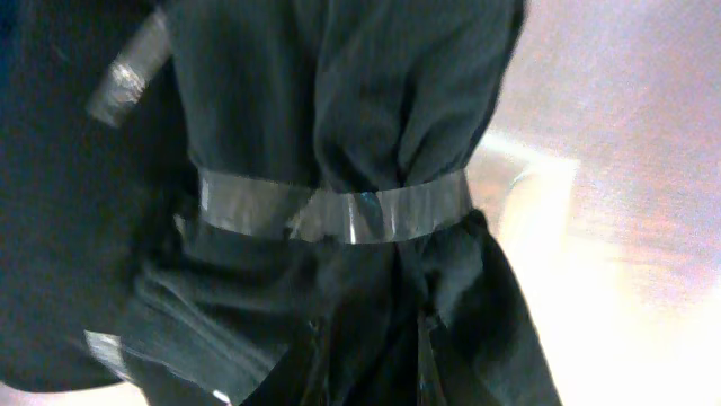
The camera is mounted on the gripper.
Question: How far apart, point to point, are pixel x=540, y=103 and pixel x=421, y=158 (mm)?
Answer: About 91 mm apart.

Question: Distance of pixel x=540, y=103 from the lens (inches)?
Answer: Roughly 7.1 in from the viewpoint.

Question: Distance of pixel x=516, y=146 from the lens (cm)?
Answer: Around 18.5 cm.

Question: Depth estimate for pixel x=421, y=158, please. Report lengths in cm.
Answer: Estimated at 12.9 cm.

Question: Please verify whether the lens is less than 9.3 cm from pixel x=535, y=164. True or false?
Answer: false

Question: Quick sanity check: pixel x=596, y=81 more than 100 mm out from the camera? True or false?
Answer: true

